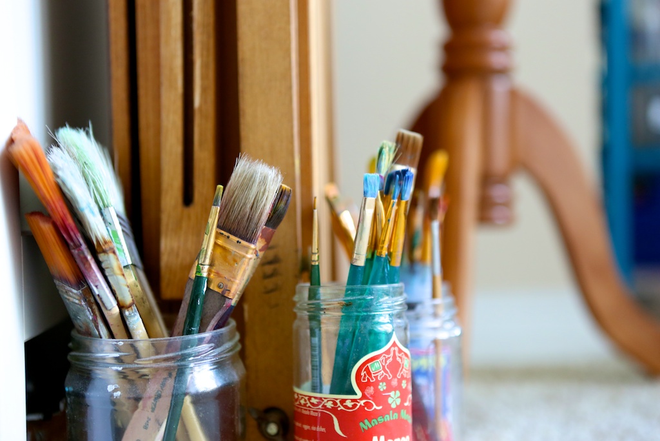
How long is the glass jar rim at (155, 350) physically? Tell me briefly.
Answer: Roughly 8.5cm.
Tell me how wide the metal ferrule at (231, 265) is. Tell me briefly.
Answer: Approximately 2.3cm.
Any idea how wide the paintbrush at (356, 278) is? Tell me briefly.
Answer: Around 0.7cm, I'd say.
need distance the gold handled brush at (62, 219) to the paintbrush at (356, 278)
Tell me briefly.
Answer: Roughly 14.9cm.
